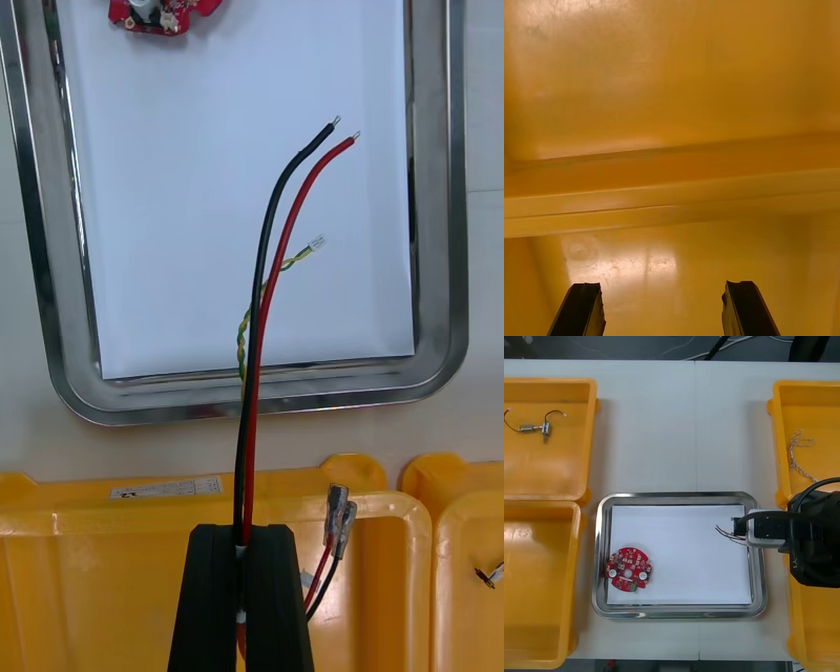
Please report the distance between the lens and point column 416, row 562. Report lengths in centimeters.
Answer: 23.4 cm
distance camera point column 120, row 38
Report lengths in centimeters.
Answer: 25.0 cm
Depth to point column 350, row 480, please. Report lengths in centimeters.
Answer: 27.2 cm
